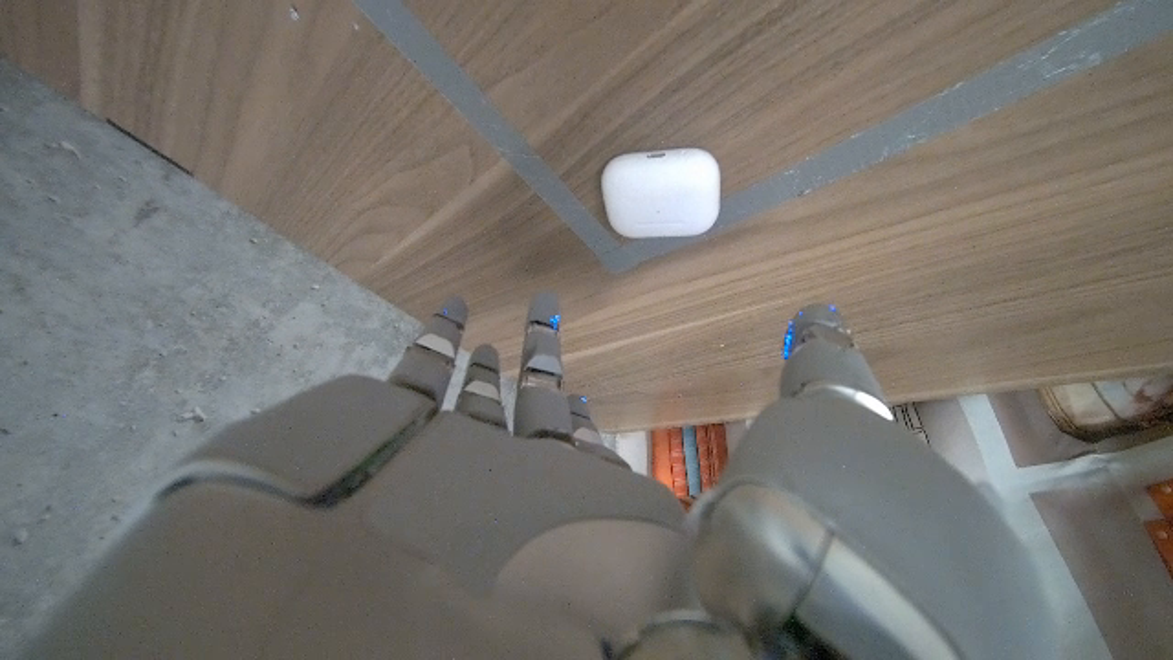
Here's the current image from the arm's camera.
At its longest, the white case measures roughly 5.7 cm.
